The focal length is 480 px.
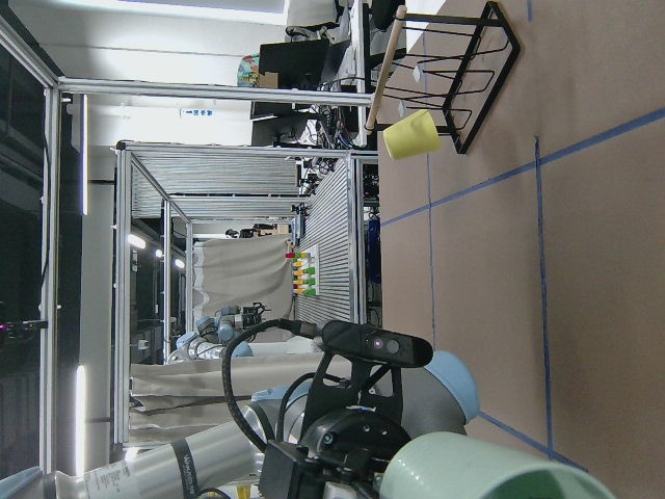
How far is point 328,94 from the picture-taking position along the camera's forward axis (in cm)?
144.0

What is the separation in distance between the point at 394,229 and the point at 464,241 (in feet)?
1.42

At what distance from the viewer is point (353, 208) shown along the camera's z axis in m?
2.18

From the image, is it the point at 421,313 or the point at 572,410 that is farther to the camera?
the point at 421,313

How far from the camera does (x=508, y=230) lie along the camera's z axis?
29.71 inches

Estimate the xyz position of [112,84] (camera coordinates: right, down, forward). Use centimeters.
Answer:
(-62.3, -46.0, 135.3)

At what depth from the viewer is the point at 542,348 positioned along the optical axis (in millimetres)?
671

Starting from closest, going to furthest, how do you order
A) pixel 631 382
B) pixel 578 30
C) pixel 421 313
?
pixel 631 382, pixel 578 30, pixel 421 313

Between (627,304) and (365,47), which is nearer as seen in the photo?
(627,304)

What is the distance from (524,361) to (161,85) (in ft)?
3.94

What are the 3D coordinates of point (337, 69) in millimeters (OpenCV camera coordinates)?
(17, -888, 2386)

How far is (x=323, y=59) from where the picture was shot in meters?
2.34

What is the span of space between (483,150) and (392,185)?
1.692 feet

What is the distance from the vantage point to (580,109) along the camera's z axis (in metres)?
0.59

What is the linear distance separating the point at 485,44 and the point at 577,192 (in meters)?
0.35

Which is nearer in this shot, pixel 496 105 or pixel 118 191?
pixel 496 105

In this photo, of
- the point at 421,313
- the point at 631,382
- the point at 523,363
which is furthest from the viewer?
the point at 421,313

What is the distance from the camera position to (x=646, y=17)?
487 mm

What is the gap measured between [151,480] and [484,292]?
58.3cm

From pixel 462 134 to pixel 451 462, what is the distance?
768mm

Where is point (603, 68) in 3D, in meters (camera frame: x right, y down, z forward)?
(0.309, -0.206, 0.549)

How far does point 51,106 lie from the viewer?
1347 millimetres

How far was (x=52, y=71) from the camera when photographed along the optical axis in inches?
51.68
